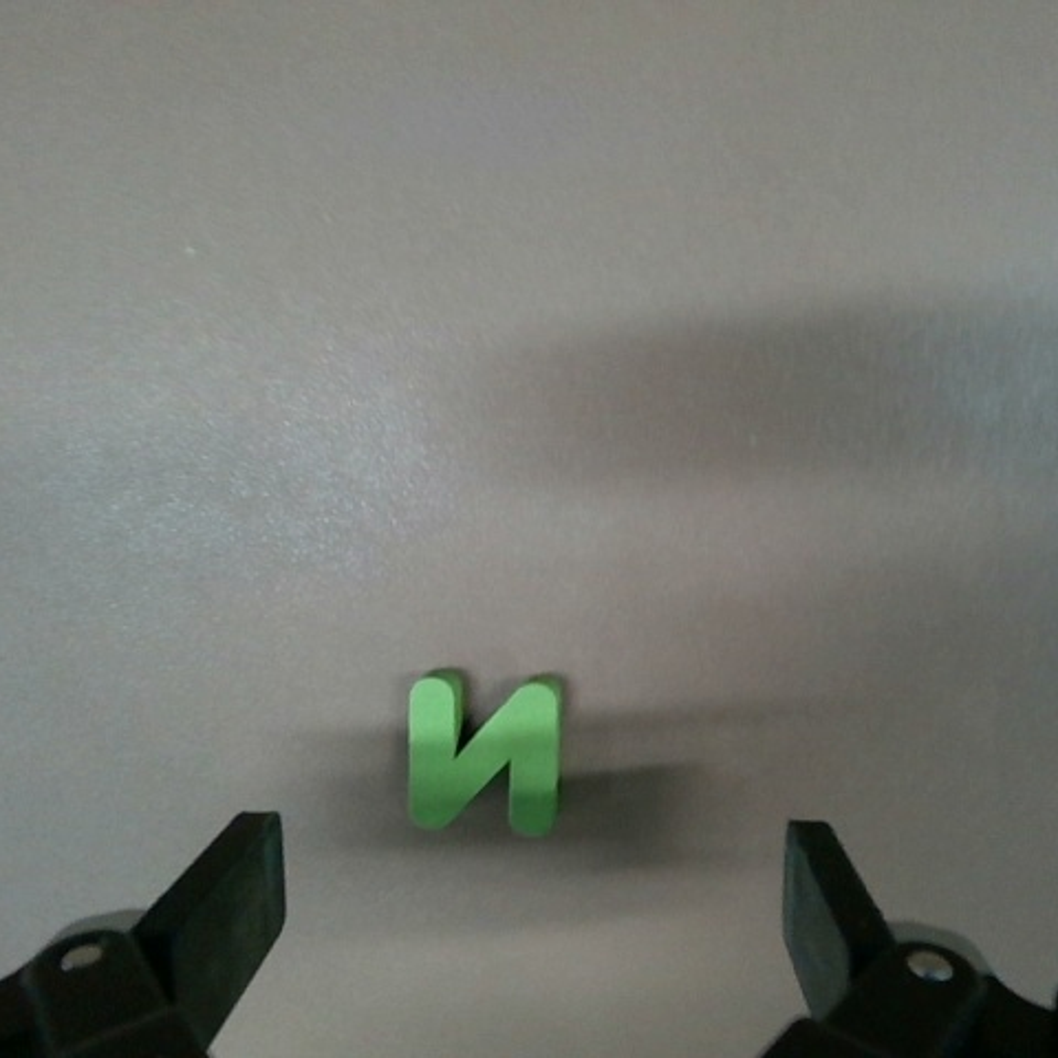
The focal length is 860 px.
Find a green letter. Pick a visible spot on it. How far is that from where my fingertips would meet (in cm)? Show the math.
Where the fingertips would meet: at (535, 861), depth ≈ 16.4 cm
Green letter: at (521, 739), depth ≈ 17.1 cm
Forward = object depth - fingertip depth = 17.1 - 16.4 = 0.7 cm
Right of the fingertips ≈ -0.3 cm
Down from the fingertips ≈ -2.2 cm
Distance = √(forward² + right² + down²) = √(0.7² + (-0.3)² + (-2.2)²) = 2.3 cm
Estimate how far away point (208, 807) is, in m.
0.182
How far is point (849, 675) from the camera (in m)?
0.173
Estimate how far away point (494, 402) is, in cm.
16.9
